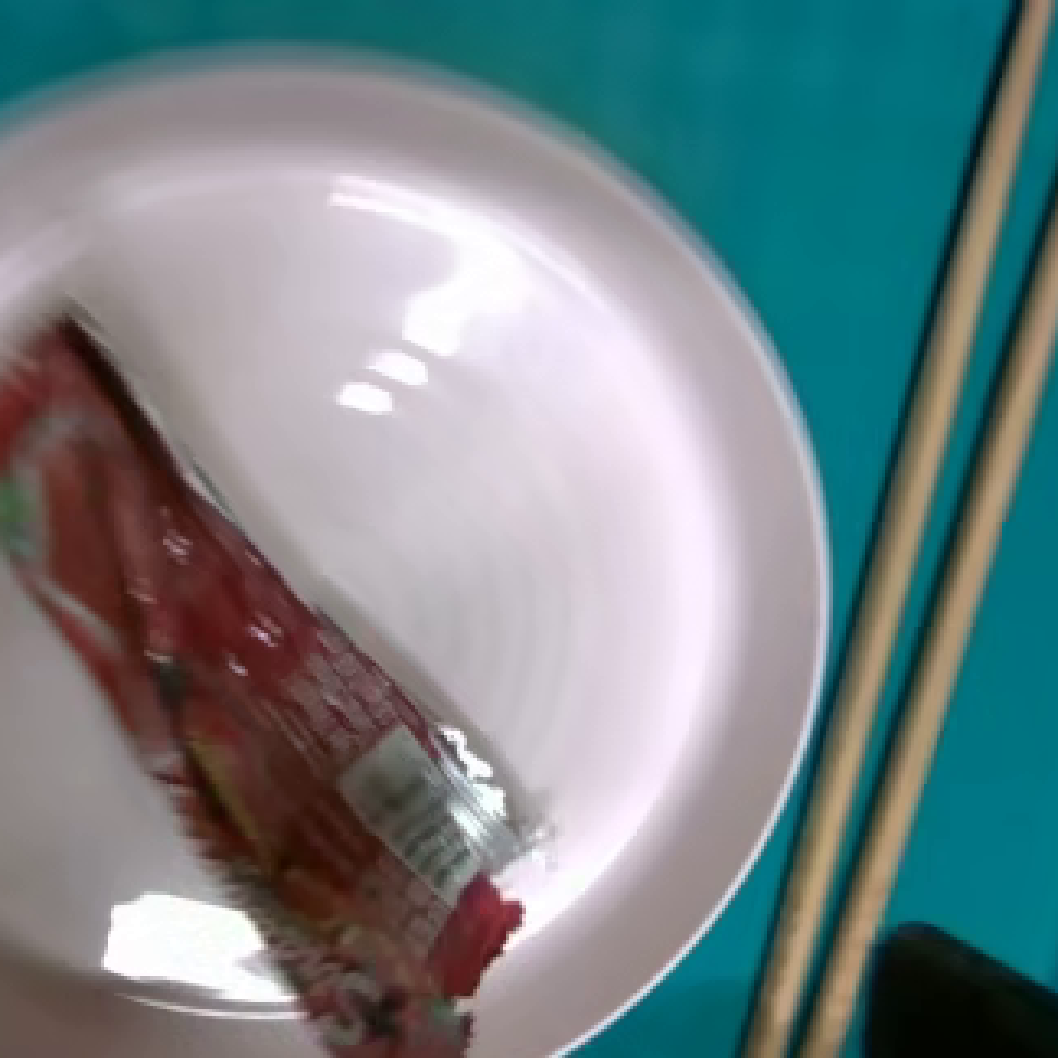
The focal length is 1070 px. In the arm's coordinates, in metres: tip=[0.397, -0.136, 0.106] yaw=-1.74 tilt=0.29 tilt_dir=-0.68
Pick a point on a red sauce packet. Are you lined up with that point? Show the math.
Red sauce packet: pixel (334, 795)
Going straight down, the gripper lands at: (295, 675)
Offset right in the picture ≈ 0.007 m
Offset up in the picture ≈ -0.021 m
Picture right, in the arm's axes = (cos(yaw), sin(yaw)) = (cos(-1.74), sin(-1.74)) = (-0.168, -0.986)
Picture up, in the arm's axes = (-sin(yaw), cos(yaw)) = (0.986, -0.168)
Move = offset right × picture right + offset up × picture up = 0.007 × (-0.168, -0.986) + (-0.021) × (0.986, -0.168) = (-0.022, -0.003) m
Target = tip + move = (0.397, -0.136) + (-0.022, -0.003) = (0.375, -0.139) m
Distance to move = √((-0.022)² + (-0.003)²) = 0.022 m
Lined up (within 0.02 m)? 0.022 ≥ 0.02, so no
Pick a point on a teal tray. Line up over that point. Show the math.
Teal tray: pixel (791, 112)
Going straight down, the gripper lands at: (295, 675)
Offset right in the picture ≈ 0.092 m
Offset up in the picture ≈ 0.100 m
Picture right, in the arm's axes = (cos(yaw), sin(yaw)) = (cos(-1.74), sin(-1.74)) = (-0.168, -0.986)
Picture up, in the arm's axes = (-sin(yaw), cos(yaw)) = (0.986, -0.168)
Move = offset right × picture right + offset up × picture up = 0.092 × (-0.168, -0.986) + 0.100 × (0.986, -0.168) = (0.083, -0.108) m
Target = tip + move = (0.397, -0.136) + (0.083, -0.108) = (0.480, -0.244) m
Distance to move = √(0.083² + (-0.108)²) = 0.136 m
Lined up before moving (within 0.02 m)? 0.136 ≥ 0.02, so no
